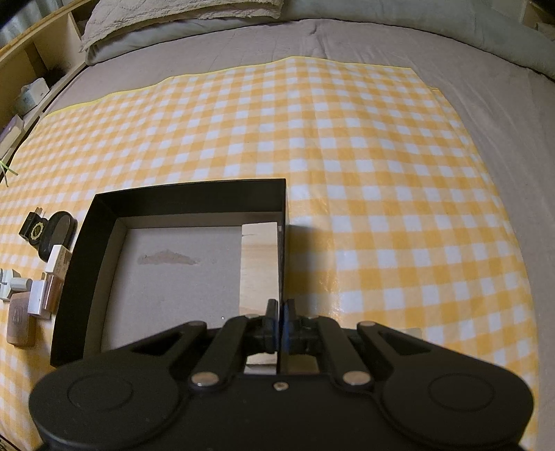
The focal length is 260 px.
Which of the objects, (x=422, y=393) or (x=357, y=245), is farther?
(x=357, y=245)

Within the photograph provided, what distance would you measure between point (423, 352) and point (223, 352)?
5.6 cm

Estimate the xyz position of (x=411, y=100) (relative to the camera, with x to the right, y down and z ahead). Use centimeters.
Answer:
(21.5, -23.4, 34.7)

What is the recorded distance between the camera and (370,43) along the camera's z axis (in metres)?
0.471

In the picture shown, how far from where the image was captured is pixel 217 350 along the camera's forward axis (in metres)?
0.065

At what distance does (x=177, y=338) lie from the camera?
0.240ft

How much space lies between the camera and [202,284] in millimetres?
229

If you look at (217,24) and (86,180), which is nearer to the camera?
(86,180)

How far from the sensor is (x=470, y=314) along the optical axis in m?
0.195

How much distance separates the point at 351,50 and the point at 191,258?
546mm

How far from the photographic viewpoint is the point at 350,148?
0.965ft

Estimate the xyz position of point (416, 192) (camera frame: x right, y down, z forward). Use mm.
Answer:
(151, -55, 262)

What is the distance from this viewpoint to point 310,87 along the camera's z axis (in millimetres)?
356

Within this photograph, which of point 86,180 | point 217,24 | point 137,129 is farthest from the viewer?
point 217,24

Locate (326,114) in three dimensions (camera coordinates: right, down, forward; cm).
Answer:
(5.9, -17.6, 32.6)

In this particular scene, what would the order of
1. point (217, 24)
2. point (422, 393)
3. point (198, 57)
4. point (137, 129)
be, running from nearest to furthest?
1. point (422, 393)
2. point (137, 129)
3. point (198, 57)
4. point (217, 24)

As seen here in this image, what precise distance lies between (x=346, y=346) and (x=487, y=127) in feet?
1.580

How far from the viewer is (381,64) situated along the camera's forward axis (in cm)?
41.1

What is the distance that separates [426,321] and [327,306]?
0.304 feet

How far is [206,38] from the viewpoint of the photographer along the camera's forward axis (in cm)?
55.7

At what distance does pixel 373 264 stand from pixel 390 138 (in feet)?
0.605

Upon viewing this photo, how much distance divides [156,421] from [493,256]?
1.032ft

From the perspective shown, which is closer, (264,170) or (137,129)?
(264,170)
